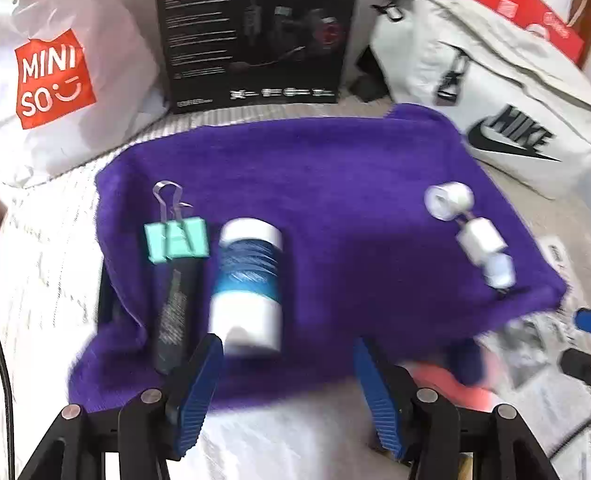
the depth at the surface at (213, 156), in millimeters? around 235 millimeters
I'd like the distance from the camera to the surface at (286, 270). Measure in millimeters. around 192 millimeters
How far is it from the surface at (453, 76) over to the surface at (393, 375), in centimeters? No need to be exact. around 31 centimeters
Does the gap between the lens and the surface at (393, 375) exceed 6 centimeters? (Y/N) Y
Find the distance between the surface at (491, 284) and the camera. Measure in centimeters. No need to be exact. around 19 centimeters
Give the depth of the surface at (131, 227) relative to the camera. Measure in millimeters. around 180 millimeters
